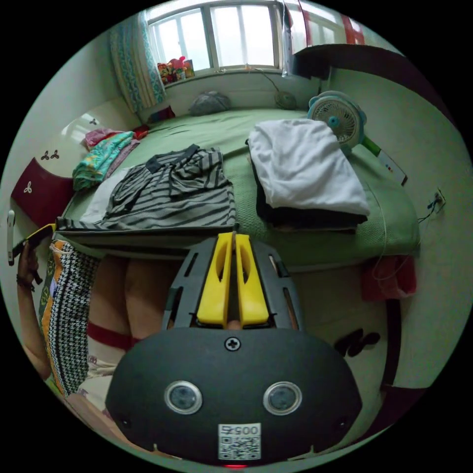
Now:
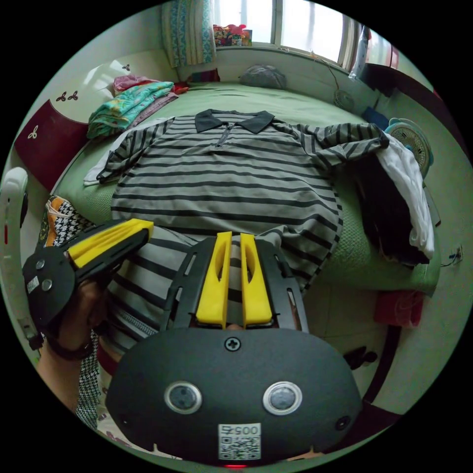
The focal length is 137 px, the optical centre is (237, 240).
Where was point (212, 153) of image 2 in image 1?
[151, 193]
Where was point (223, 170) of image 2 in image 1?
[155, 203]
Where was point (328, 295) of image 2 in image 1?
[298, 285]
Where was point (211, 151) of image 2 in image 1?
[151, 191]
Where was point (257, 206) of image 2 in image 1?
[170, 220]
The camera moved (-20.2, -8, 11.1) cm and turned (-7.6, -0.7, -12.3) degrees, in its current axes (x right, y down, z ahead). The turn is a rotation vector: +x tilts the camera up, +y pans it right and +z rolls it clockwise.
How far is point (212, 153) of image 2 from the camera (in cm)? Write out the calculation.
In image 1: (151, 193)
Lens distortion: too large to triangulate
Estimated depth ≈ 30.2 cm
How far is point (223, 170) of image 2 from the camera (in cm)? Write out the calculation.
In image 1: (155, 203)
Lens distortion: too large to triangulate
Estimated depth ≈ 27.9 cm
